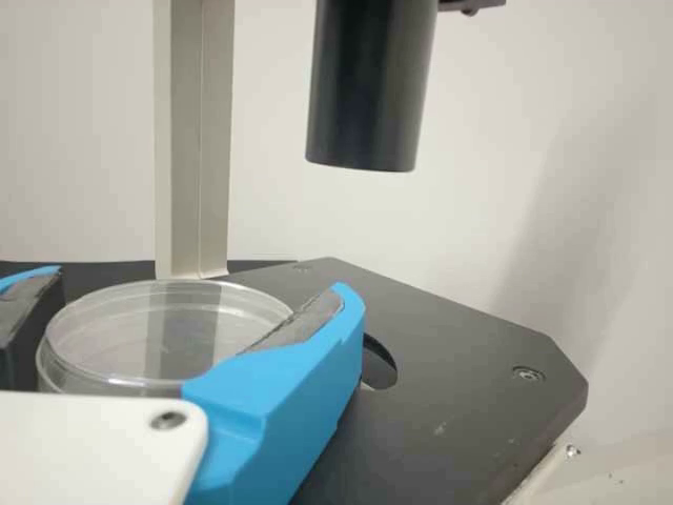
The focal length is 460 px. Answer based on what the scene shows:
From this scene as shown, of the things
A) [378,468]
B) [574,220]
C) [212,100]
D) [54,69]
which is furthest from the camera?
[54,69]

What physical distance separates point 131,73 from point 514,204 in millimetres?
668

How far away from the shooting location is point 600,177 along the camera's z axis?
1.016 ft

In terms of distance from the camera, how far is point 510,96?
0.340 meters

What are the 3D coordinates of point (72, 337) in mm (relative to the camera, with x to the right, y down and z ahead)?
(-78, 25, 139)

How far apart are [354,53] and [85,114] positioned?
0.773 metres

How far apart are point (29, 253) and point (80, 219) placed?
112mm

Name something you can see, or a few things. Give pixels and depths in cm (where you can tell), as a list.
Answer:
- dark condenser tube [368,85]: 14.4 cm
- dish [159,331]
- stage [452,359]

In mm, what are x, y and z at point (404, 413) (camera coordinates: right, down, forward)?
(23, 50, 145)

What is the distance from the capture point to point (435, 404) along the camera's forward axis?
0.495ft

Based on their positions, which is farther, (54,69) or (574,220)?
(54,69)

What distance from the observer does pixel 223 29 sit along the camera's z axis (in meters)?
0.230

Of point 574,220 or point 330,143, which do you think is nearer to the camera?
point 330,143

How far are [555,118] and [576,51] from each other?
0.043 m

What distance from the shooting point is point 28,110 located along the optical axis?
76.0 centimetres

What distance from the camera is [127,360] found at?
137mm

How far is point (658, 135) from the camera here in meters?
0.283

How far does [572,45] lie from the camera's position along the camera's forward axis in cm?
30.5
